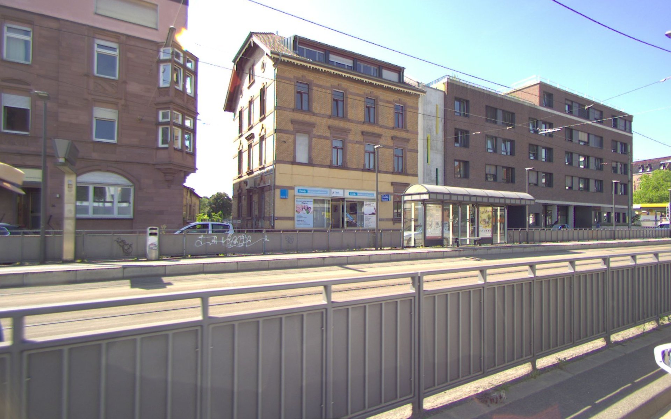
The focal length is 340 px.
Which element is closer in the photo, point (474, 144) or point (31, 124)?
point (31, 124)

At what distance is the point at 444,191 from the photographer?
52.7ft

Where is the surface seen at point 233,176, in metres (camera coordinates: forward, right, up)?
(33.50, -10.18, 3.38)

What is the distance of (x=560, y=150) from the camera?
42772 millimetres

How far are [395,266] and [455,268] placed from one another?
192 cm

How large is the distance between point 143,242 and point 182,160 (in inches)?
424

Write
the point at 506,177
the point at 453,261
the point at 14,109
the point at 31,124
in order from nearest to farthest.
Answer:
the point at 453,261
the point at 31,124
the point at 14,109
the point at 506,177

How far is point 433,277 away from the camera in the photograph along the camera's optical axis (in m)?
9.57

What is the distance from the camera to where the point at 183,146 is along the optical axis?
69.1 feet

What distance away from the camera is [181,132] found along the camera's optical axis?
20.8 m

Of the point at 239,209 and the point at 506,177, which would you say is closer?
the point at 239,209

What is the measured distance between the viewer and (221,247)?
1263 centimetres

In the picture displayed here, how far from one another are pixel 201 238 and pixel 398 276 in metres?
7.17

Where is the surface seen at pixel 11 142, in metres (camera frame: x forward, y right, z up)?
(16.97, -16.13, 3.28)

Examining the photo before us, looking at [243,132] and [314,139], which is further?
[243,132]

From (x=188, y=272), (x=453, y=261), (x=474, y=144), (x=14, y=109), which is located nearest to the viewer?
(x=188, y=272)

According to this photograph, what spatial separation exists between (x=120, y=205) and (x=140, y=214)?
1198mm

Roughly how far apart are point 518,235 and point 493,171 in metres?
16.2

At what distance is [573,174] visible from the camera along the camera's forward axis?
44.3 meters

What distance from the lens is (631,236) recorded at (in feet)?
86.0

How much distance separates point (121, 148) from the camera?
758 inches

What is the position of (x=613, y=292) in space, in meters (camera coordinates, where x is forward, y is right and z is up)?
(3.99, 3.19, -0.89)

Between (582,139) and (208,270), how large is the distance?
52.8m
